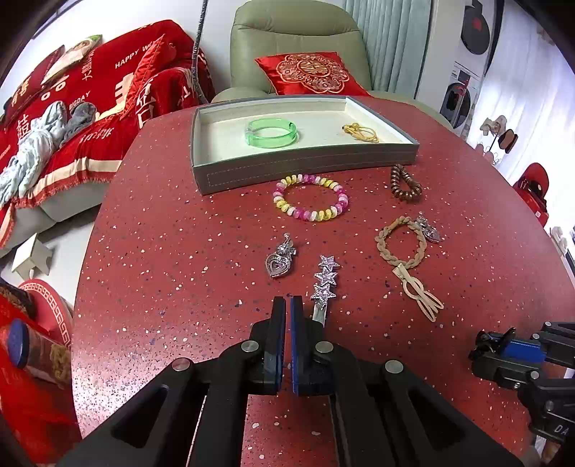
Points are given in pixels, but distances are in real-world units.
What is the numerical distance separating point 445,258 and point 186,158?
33.2 centimetres

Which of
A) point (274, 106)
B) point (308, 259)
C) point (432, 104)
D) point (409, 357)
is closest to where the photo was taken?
point (409, 357)

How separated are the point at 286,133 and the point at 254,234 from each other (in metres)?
0.19

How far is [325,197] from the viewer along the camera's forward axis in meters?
0.22

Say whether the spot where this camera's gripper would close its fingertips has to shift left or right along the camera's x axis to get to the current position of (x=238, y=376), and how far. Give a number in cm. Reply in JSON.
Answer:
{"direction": "left", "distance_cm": 1.7}

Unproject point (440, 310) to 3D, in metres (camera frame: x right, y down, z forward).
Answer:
(0.123, 0.053, 0.147)

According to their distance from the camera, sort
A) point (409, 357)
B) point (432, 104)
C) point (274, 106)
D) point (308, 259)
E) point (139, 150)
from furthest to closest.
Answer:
point (432, 104) → point (274, 106) → point (139, 150) → point (308, 259) → point (409, 357)

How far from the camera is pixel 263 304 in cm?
15.0

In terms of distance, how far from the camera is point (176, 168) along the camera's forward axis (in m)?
0.25

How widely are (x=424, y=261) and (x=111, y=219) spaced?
1.091 feet

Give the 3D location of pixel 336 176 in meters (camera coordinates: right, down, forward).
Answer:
(0.052, -0.078, 0.239)

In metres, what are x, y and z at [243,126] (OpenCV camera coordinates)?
(-0.074, -0.191, 0.312)

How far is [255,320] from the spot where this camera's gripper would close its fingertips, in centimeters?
3.0

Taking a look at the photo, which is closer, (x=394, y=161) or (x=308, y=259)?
(x=308, y=259)

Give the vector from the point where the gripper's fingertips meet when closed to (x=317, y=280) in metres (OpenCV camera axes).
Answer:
(0.021, -0.009, 0.032)

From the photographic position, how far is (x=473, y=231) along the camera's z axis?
20.3 cm

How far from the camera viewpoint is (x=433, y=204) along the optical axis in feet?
0.74

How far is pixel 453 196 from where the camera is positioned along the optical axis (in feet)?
0.79

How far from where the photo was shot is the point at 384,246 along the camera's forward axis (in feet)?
0.57

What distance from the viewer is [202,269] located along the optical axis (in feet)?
0.54

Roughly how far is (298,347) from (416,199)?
8.93 inches

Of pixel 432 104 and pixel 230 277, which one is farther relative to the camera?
pixel 432 104

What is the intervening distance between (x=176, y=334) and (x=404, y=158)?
12.83 inches

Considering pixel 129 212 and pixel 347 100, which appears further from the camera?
pixel 347 100

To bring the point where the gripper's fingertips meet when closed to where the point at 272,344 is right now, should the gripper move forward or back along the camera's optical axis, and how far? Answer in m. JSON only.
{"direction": "back", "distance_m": 0.049}

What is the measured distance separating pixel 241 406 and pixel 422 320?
14.7 centimetres

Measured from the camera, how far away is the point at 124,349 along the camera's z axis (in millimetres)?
119
